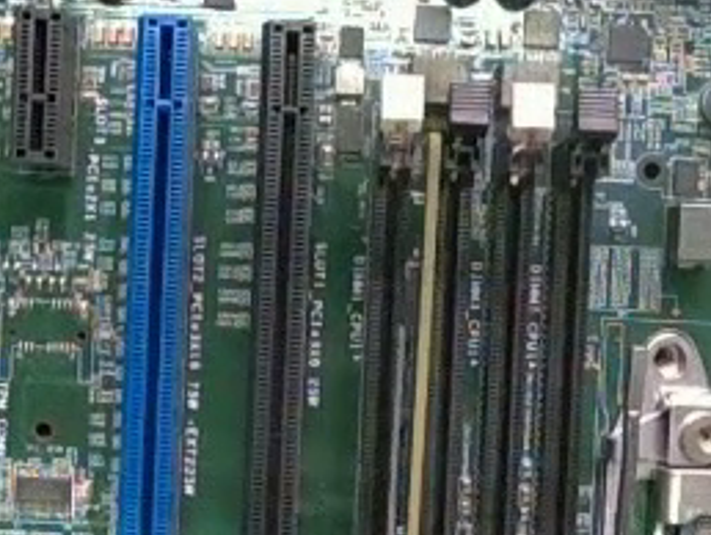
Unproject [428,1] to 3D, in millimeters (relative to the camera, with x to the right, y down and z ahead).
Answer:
(12, -46, 189)

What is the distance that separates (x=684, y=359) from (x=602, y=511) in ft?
0.098

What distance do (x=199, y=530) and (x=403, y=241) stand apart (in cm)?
6.1

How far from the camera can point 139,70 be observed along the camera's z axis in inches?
7.01

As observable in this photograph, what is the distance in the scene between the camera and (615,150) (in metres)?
0.190

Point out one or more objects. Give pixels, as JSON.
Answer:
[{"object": "ram", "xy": [411, 459]}]

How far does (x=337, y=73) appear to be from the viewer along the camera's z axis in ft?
0.614

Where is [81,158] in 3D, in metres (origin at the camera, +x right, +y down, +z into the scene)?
(-0.047, -0.019, 0.186)

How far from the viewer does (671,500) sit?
0.600 ft

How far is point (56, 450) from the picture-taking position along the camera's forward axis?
185 mm

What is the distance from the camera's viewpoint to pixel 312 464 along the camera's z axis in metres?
0.186

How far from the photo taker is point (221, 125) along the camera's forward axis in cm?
18.7

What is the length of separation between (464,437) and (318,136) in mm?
57

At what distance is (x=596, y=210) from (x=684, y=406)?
0.120ft

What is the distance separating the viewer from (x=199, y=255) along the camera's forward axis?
0.186 metres
